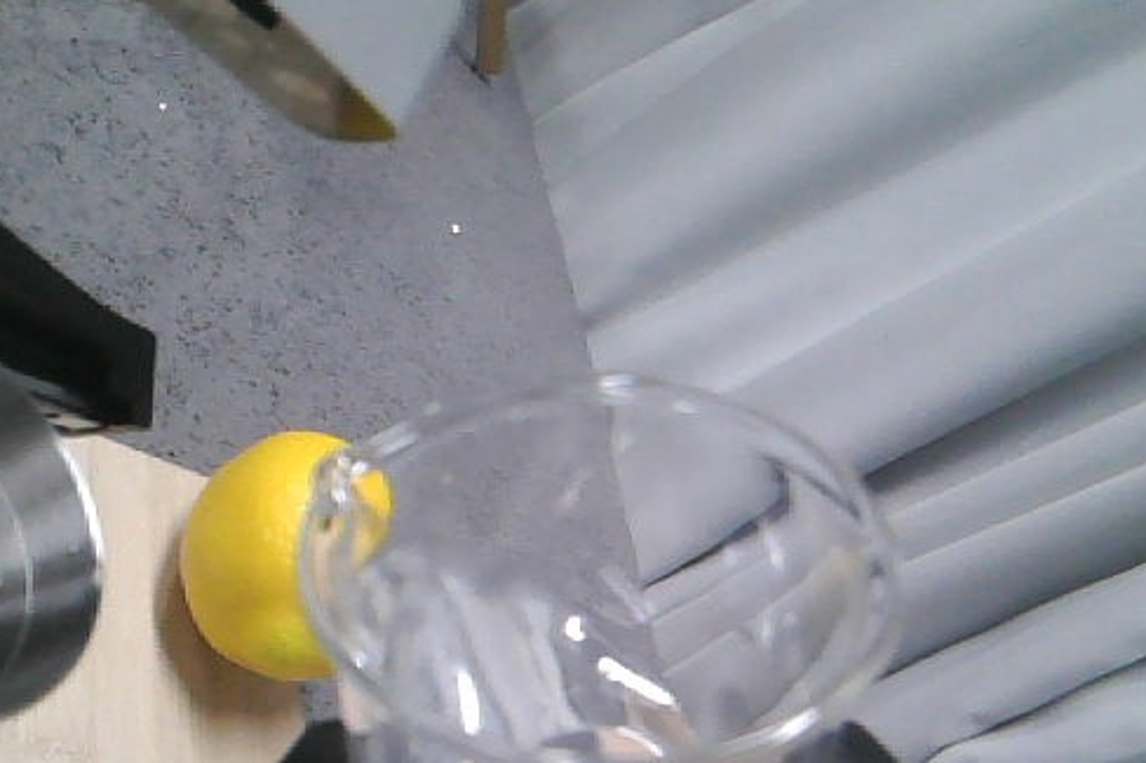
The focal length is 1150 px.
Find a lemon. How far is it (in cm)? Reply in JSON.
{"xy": [240, 543], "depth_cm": 31.2}
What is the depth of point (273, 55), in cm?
14.1
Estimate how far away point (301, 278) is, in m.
0.511
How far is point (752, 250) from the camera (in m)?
0.760
